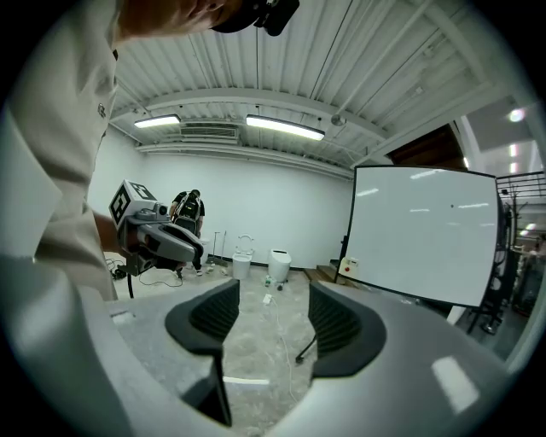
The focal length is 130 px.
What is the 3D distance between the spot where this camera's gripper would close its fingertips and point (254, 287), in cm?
223.8

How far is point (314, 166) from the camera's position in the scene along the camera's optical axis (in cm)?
276.0

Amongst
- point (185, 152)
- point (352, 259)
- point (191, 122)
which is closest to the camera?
point (352, 259)

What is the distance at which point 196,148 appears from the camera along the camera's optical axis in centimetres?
251.1

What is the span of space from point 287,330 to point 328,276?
1625mm

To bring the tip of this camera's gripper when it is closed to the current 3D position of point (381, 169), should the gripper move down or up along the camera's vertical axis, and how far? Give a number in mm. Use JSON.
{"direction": "up", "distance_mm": 420}

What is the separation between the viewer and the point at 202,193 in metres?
2.87

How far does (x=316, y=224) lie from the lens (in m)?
3.12

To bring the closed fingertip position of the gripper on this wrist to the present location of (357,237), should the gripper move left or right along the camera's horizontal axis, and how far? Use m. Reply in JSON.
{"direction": "right", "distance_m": 0.631}

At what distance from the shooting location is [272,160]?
2.93m

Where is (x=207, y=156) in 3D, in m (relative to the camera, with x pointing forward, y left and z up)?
(2.852, 1.673, 1.539)

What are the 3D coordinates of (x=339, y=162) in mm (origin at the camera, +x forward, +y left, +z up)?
(2812, -1582, 1348)

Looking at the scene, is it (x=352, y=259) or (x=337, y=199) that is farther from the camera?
(x=337, y=199)

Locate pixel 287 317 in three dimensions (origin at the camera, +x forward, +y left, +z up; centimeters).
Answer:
(137.2, -17.1, -125.6)

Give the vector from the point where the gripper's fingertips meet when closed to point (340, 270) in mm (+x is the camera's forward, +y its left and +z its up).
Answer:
(728, -489, -333)

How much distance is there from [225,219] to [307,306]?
241.6 centimetres

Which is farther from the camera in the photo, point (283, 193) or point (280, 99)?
point (283, 193)

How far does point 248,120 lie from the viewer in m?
1.60

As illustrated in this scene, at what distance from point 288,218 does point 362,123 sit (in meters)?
2.35

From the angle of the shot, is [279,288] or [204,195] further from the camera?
[204,195]

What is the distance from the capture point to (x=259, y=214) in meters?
2.99

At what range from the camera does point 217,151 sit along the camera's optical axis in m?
2.63

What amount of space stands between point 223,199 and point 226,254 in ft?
4.32

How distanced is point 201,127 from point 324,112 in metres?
2.22

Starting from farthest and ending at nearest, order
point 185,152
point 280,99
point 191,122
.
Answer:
point 185,152
point 191,122
point 280,99

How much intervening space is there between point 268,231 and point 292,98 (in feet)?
8.41

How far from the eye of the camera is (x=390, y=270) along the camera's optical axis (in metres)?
0.67
